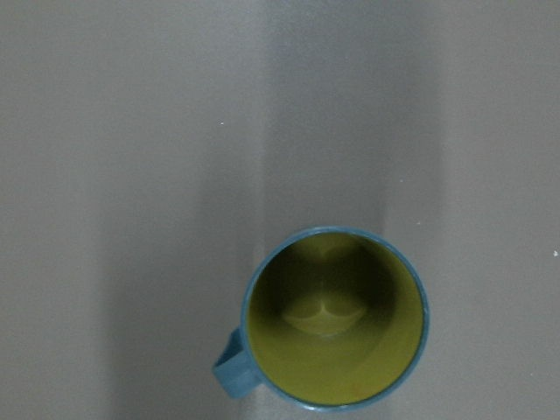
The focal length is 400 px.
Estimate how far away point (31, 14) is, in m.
0.281
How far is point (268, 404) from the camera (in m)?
0.277
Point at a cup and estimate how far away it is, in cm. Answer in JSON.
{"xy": [331, 334], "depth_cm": 27.3}
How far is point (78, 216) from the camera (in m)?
0.281
